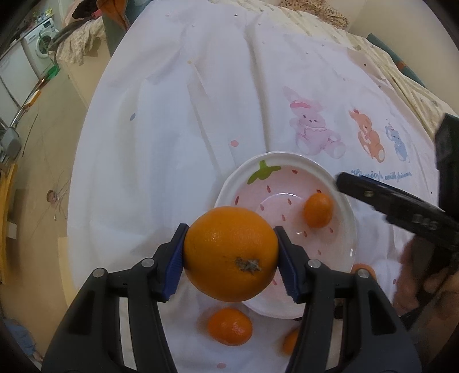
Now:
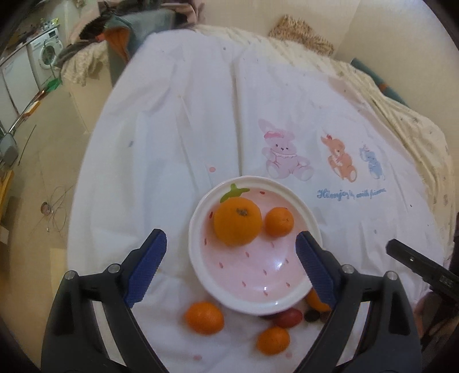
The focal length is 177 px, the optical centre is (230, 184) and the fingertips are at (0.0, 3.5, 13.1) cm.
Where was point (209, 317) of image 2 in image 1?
[234, 327]
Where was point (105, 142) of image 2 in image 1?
[103, 118]
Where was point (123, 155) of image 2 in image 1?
[125, 130]
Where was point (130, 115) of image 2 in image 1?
[131, 85]
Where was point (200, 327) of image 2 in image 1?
[224, 337]
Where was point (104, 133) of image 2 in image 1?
[101, 108]
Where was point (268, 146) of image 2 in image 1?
[295, 117]
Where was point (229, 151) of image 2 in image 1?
[252, 121]
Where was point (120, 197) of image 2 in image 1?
[122, 182]
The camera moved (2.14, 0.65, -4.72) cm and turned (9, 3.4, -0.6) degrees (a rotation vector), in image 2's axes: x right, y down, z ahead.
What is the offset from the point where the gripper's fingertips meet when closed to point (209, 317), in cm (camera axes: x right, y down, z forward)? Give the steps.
In image 1: (234, 327)
Lens distortion: too large to triangulate
Estimated depth ≈ 14.7 cm
Right of the camera ≈ -2.3 cm
Down from the camera ≈ 14.1 cm
From the fingertips = (right, down, depth) − fingertips = (-2.3, 14.1, 14.7) − (0.0, 3.5, 13.1) = (-2.3, 10.6, 1.6) cm
Is that point where the fingertips would close? no
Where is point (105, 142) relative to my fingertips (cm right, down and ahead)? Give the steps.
In image 1: (103, 118)
Lens distortion: large, but it has little effect on this depth
Corrected for the turn = (103, 118) rotated by (-9, -3.4, 0.6) degrees = (93, 145)
Shift in x = 93 − 105 = -12 px
Pixels from centre = 93 − 230 = -137 px
Depth = (focal length × move right − pixels from centre × move ahead) ÷ shift = (177 × 2.14 − (-137) × (-4.72)) ÷ (-12) = (378.78 − 646.64) ÷ (-12) = -267.86 ÷ (-12) = 22.3 cm
Right of the camera ≈ -19.7 cm
Down from the camera ≈ -6.5 cm
From the fingertips = (right, down, depth) − fingertips = (-19.7, -6.5, 22.3) − (0.0, 3.5, 13.1) = (-19.7, -10.0, 9.2) cm
Is that point where the fingertips would close? no
